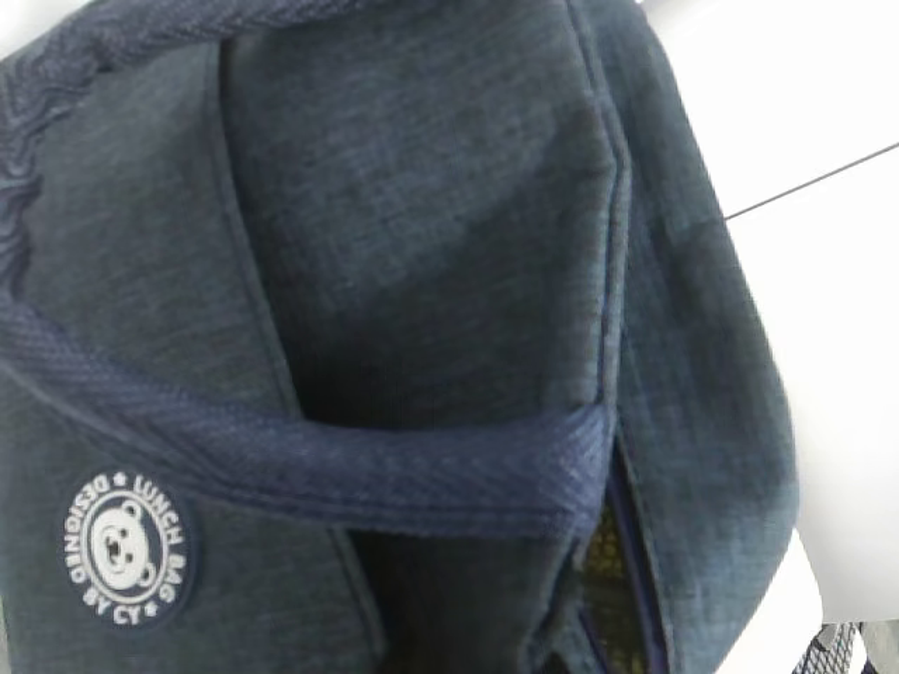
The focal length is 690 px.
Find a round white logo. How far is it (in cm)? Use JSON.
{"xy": [127, 551], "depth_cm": 14.9}
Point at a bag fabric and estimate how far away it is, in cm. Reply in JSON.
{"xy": [360, 218], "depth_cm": 12.8}
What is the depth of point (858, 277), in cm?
68.3
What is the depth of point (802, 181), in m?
0.697
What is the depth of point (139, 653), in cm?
14.8
